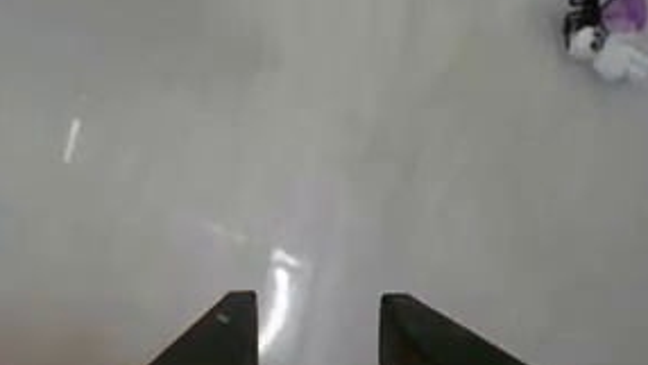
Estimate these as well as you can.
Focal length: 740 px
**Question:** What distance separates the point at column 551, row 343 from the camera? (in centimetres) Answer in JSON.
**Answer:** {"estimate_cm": 29}

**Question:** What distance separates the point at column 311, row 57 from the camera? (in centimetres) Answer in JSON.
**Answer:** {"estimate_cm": 29}

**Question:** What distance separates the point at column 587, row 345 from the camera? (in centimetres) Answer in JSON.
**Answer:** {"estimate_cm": 30}

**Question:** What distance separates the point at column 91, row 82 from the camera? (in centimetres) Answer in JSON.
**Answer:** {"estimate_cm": 26}

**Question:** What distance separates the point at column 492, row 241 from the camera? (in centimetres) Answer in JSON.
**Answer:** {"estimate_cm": 29}

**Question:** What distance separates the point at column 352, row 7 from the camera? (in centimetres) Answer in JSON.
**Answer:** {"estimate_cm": 30}

